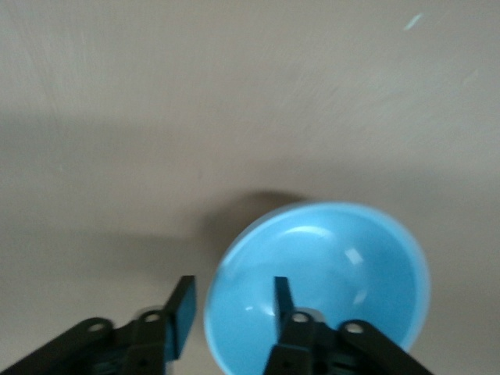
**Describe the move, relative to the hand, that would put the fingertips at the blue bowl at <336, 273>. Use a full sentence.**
The hand-frame displacement from the fingertips to the blue bowl at <336, 273> is 6.8 cm to the right, 0.2 cm up and 4.3 cm forward.

